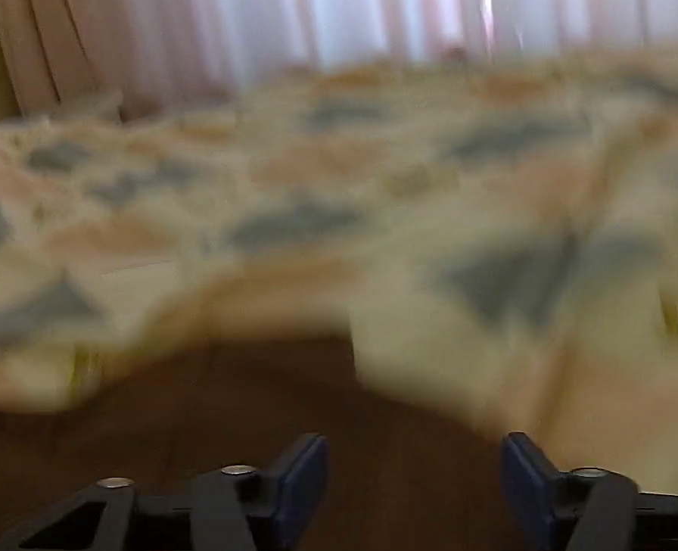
In the comparison between the spot at pixel (309, 67) and the spot at pixel (674, 318), the closer to the camera is the spot at pixel (674, 318).
Looking through the camera, the spot at pixel (374, 212) is about 19.9 inches away.
Measured from the camera, the spot at pixel (521, 86) is 26.8 inches away.
